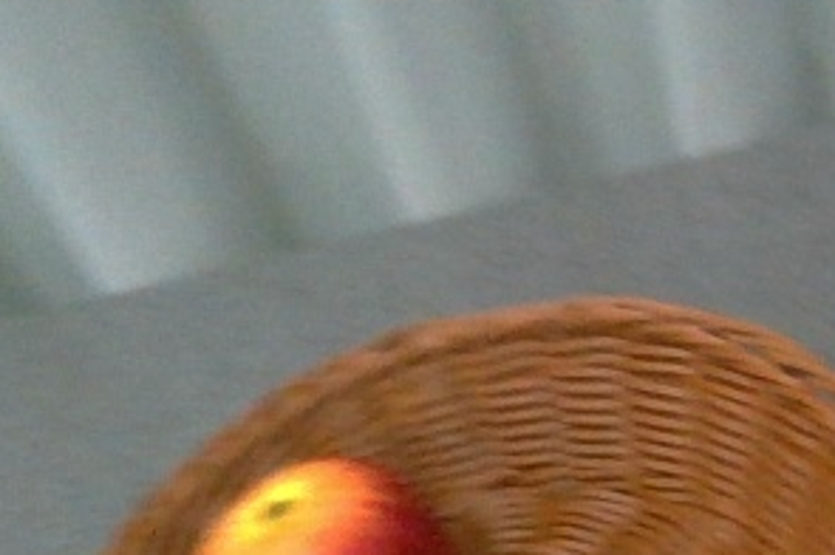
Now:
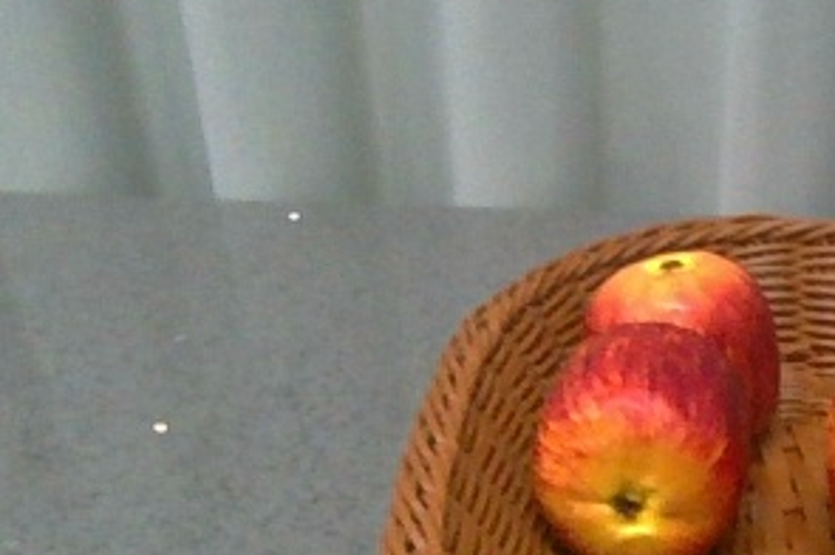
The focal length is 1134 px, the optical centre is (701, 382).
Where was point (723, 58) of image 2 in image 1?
[354, 48]
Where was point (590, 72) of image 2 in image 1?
[209, 95]
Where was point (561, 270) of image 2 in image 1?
[171, 513]
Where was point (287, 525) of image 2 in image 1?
out of view
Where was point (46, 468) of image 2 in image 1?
out of view
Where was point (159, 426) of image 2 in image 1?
out of view
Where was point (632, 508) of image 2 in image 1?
out of view
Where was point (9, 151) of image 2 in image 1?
out of view
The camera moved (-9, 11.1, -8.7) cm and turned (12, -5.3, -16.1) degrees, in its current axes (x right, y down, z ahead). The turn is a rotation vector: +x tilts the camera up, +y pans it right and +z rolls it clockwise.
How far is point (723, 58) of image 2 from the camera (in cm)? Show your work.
In image 1: (354, 48)
Lens distortion: small
Corrected for the turn = (354, 48) rotated by (-12, 5.3, 16.1) degrees = (544, 233)
Disparity in x = 544 - 723 = -179 px
Pixels from centre = 544 - 701 = -157 px
Depth = (focal length · move right - pixels from centre · move ahead) / disparity = (1134 · (-9) - (-157) · (-8.7)) / (-179) = (-10206 - 1365.9) / (-179) = -11571.9 / (-179) = 64.6 cm
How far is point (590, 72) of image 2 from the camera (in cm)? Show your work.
In image 1: (209, 95)
Lens distortion: small
Corrected for the turn = (209, 95) rotated by (-12, 5.3, 16.1) degrees = (404, 239)
Disparity in x = 404 - 590 = -186 px
Pixels from centre = 404 - 701 = -297 px
Depth = (focal length · move right - pixels from centre · move ahead) / disparity = (1134 · (-9) - (-297) · (-8.7)) / (-186) = (-10206 - 2583.9) / (-186) = -12789.9 / (-186) = 68.8 cm
